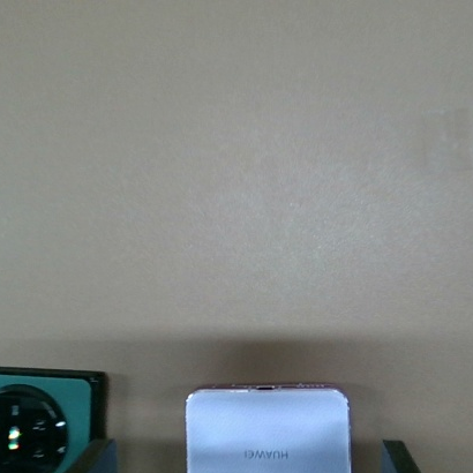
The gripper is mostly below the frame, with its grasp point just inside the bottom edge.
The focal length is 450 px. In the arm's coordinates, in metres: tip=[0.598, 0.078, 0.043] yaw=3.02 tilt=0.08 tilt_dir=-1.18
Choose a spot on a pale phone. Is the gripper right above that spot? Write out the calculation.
Pale phone: pixel (270, 467)
Where the gripper would land: (254, 431)
Gap right in the picture ≈ 0.007 m
Gap up in the picture ≈ -0.015 m
Picture right, in the arm's axes = (cos(yaw), sin(yaw)) = (cos(3.02), sin(3.02)) = (-0.993, 0.121)
Picture up, in the arm's axes = (-sin(yaw), cos(yaw)) = (-0.121, -0.993)
Move = gap right * picture right + gap up * picture up = 0.007 * (-0.993, 0.121) + (-0.015) * (-0.121, -0.993) = (-0.005, 0.016) m
Target = tip + move = (0.598, 0.078) + (-0.005, 0.016) = (0.593, 0.094) m
Length of the move = sqrt((-0.005)^2 + 0.016^2) = 0.017 m
Lined up (within 0.02 m)? 0.017 < 0.02, so yes
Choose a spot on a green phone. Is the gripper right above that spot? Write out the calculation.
Green phone: pixel (14, 445)
Where the gripper would land: (254, 431)
Gap right in the picture ≈ -0.112 m
Gap up in the picture ≈ -0.012 m
Picture right, in the arm's axes = (cos(yaw), sin(yaw)) = (cos(3.02), sin(3.02)) = (-0.993, 0.121)
Picture up, in the arm's axes = (-sin(yaw), cos(yaw)) = (-0.121, -0.993)
Move = gap right * picture right + gap up * picture up = -0.112 * (-0.993, 0.121) + (-0.012) * (-0.121, -0.993) = (0.113, -0.002) m
Target = tip + move = (0.598, 0.078) + (0.113, -0.002) = (0.711, 0.076) m
Length of the move = sqrt(0.113^2 + (-0.002)^2) = 0.113 m
Lined up (within 0.02 m)? 0.113 >= 0.02, so no
